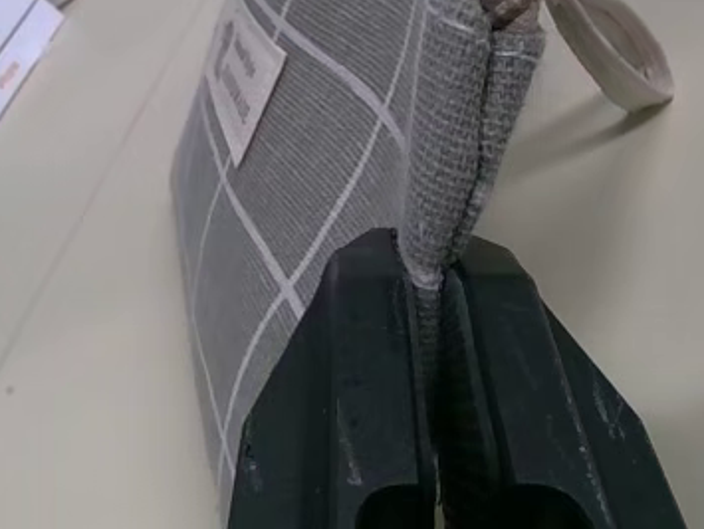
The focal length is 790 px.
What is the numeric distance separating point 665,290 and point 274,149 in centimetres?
7.4

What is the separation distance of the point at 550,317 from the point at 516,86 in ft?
0.076

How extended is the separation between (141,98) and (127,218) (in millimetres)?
94

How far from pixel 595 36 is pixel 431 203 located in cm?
6.6

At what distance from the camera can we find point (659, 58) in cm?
14.5

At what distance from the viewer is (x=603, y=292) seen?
0.131 meters

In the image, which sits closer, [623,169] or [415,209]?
[415,209]

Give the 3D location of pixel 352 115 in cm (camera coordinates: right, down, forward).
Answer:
(0.0, -2.3, 12.2)

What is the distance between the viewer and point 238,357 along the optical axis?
0.156m

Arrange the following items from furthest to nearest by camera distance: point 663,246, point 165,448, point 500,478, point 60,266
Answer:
point 60,266 → point 165,448 → point 663,246 → point 500,478

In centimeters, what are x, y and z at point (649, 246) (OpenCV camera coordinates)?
(4.9, -0.3, 13.0)

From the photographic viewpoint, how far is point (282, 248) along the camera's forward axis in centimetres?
14.2

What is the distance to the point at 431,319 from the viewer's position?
0.265 feet

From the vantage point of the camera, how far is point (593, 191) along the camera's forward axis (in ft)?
0.479

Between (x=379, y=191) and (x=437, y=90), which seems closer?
(x=437, y=90)

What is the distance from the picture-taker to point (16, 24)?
0.563m

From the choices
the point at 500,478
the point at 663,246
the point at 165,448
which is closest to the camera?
the point at 500,478

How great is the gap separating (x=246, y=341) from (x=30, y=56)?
1.626ft

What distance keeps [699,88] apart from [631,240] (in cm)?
3.4

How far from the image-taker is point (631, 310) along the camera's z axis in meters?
0.125

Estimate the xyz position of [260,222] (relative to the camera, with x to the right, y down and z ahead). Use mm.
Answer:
(-18, -8, 153)

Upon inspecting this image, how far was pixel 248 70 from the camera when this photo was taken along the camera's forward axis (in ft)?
0.546

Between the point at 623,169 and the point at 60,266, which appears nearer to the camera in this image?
the point at 623,169
